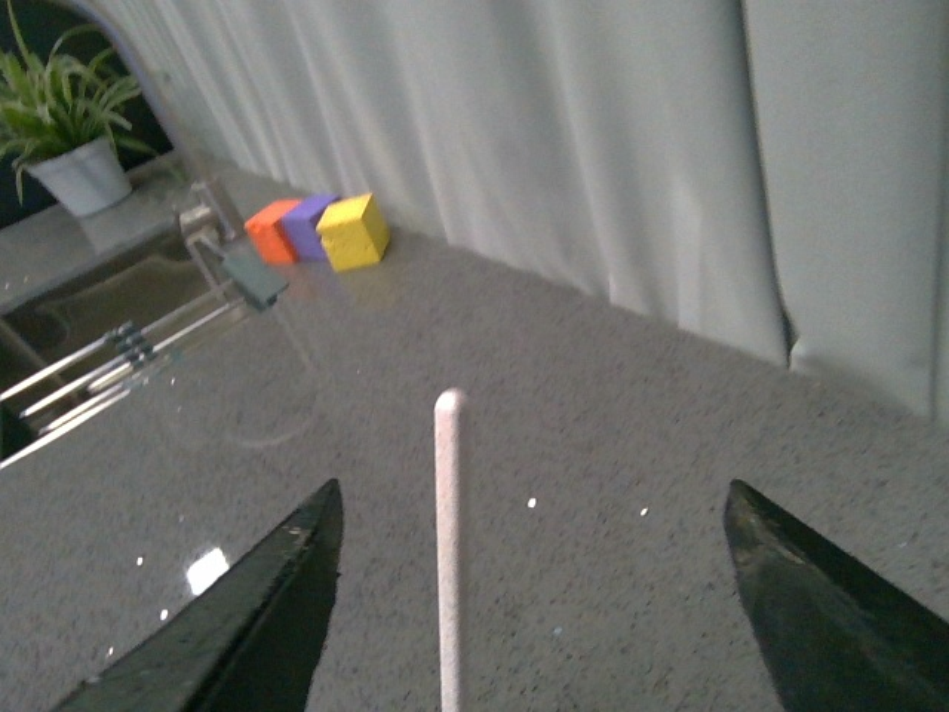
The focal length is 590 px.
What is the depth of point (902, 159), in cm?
27.3
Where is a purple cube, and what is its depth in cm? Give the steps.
Pixel: (312, 223)
Endpoints: (298, 261), (312, 194)
Size in the image = sqrt((312 - 298)^2 + (261 - 194)^2) = 68 px
Actual size ≈ 8.4 cm
Depth = focal length * actual size / size in the image = 590 * 8.4 / 68 = 72.9 cm
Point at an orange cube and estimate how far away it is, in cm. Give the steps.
Pixel: (270, 232)
Endpoints: (270, 263), (273, 202)
Size in the image = sqrt((273 - 270)^2 + (263 - 202)^2) = 61 px
Actual size ≈ 7.6 cm
Depth = focal length * actual size / size in the image = 590 * 7.6 / 61 = 73.5 cm
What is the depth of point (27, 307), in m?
0.936
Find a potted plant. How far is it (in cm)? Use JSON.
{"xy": [74, 134], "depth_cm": 110.1}
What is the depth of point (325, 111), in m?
0.714
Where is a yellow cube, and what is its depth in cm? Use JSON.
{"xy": [353, 235], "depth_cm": 66.0}
